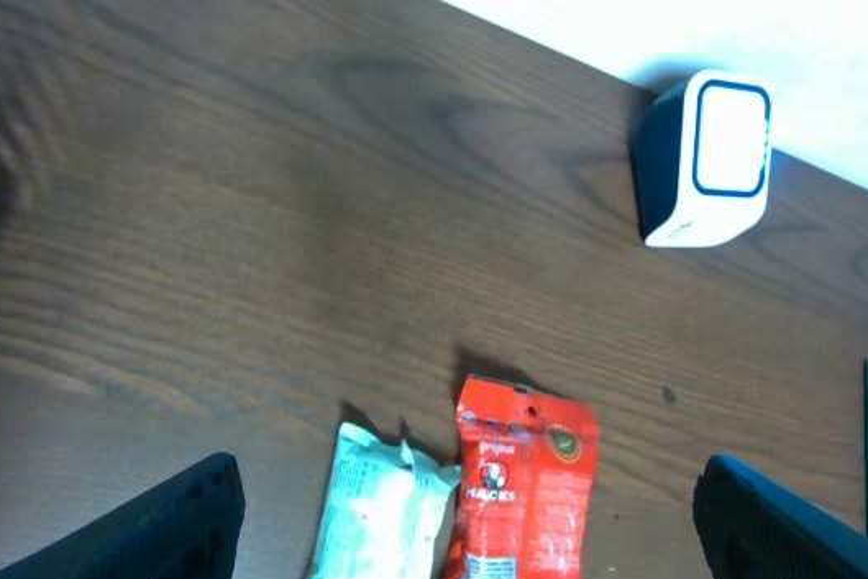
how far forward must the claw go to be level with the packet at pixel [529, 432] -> Approximately 206 mm.
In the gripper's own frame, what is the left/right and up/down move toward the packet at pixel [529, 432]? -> To line the gripper up with the packet at pixel [529, 432] in its own frame, it should move 42 mm to the right and 163 mm down.
